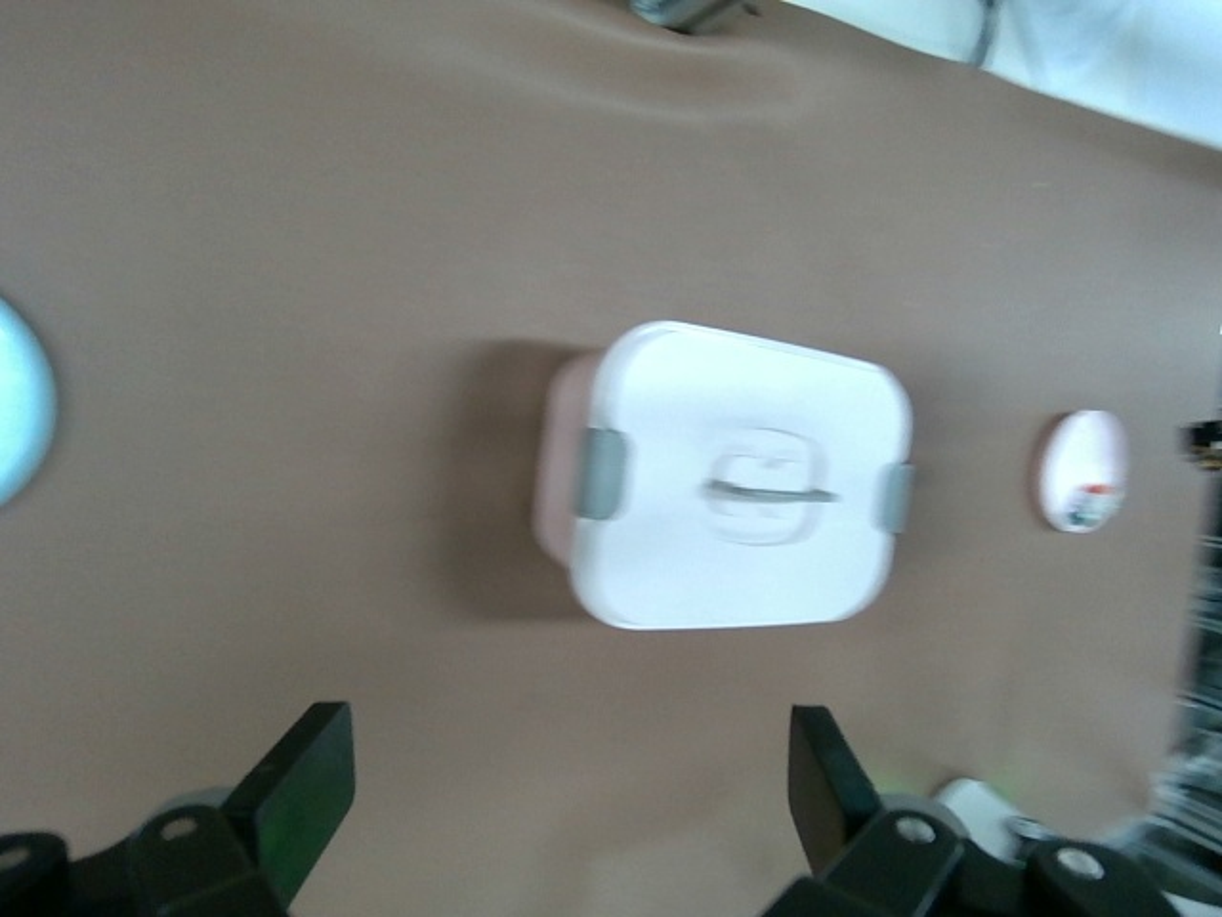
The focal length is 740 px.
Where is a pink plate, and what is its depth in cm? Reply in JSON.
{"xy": [1083, 469], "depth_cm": 109.5}
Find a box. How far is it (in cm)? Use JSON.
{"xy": [736, 476], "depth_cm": 59.7}
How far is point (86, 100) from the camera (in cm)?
48.8
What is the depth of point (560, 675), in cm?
71.7
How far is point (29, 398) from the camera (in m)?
0.481
